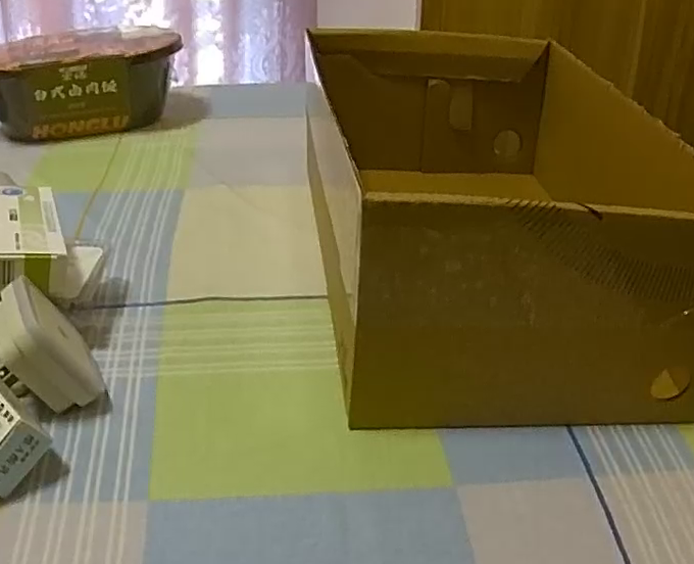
Input: Give me the range from the camera to point (652, 412). In cm, please. Answer in JSON.
Output: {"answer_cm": 40.7}
Input: How far back from the lens is point (108, 218) in cm? Answer in JSON.
Output: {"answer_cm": 57.8}
Input: i need the depth for point (676, 21)
In cm, please. Answer in JSON.
Output: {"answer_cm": 92.1}
